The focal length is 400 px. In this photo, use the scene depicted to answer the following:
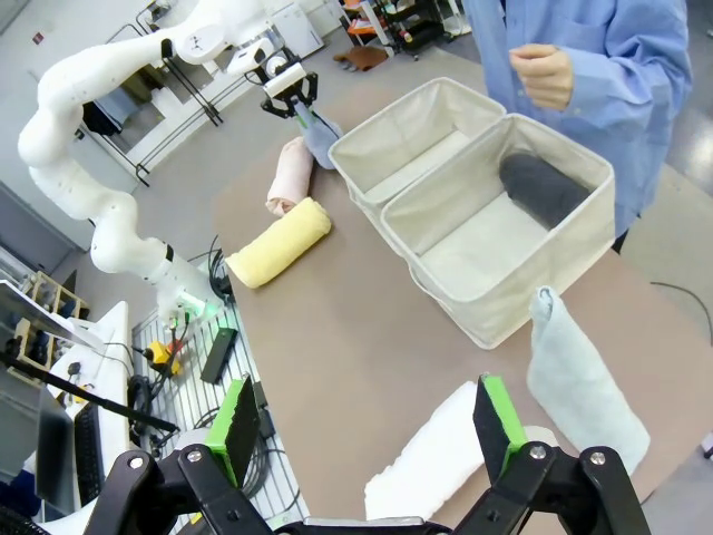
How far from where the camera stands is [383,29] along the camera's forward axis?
2.812 metres

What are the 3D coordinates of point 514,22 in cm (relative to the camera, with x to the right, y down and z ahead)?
(24.4, -39.7, 50.9)

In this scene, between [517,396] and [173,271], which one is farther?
[173,271]

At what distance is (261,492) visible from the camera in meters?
0.738

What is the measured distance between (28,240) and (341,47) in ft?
13.566

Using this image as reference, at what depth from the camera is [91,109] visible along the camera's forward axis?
3414mm

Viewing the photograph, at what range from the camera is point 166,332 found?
1.099 meters

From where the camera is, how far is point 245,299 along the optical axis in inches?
32.85

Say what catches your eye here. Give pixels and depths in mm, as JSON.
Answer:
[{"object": "white roll", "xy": [430, 457], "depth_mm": 432}]

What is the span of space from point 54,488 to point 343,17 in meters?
3.937

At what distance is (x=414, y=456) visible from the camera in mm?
445

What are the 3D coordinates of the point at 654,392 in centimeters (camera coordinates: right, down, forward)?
(37.9, 14.7, 40.2)

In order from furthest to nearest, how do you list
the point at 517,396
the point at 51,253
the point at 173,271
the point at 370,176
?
the point at 51,253
the point at 173,271
the point at 370,176
the point at 517,396

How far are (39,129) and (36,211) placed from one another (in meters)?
4.198

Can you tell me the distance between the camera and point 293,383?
66.7 centimetres

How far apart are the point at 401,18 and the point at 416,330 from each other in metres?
2.856

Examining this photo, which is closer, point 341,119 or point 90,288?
point 341,119

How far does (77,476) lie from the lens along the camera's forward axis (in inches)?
33.62
